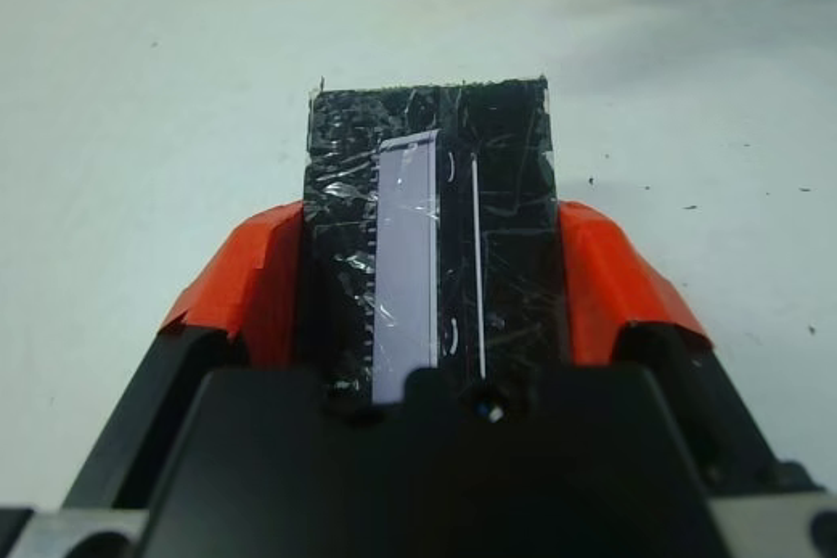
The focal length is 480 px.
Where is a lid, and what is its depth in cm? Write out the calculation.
Location: (428, 180)
Endpoints: (303, 249), (559, 234)
Apparent size = √((559 - 303)² + (249 - 234)²) = 256 px
True size ≈ 5.9 cm
Depth = focal length · true size / apparent size = 480 · 5.9 / 256 = 11.1 cm
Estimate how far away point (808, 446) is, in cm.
11.7
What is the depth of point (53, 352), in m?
0.172
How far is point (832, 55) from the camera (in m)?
0.192
